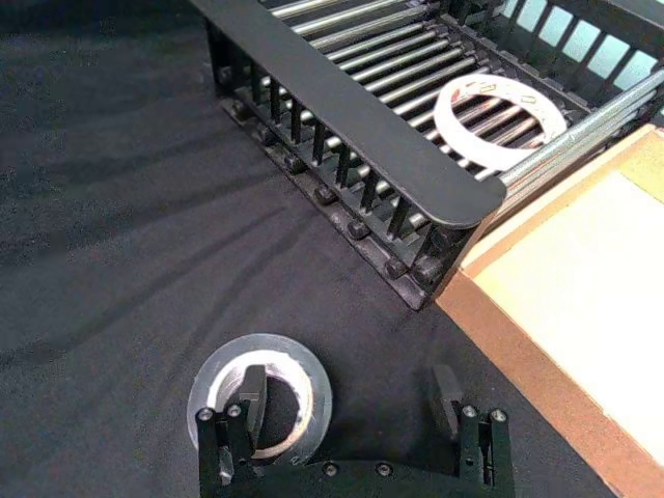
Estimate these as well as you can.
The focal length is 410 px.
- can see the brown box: Yes
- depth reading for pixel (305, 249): 9 inches
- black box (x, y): (342, 109)
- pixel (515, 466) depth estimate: 7 inches
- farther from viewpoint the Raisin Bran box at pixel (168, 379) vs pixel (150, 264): Not in view
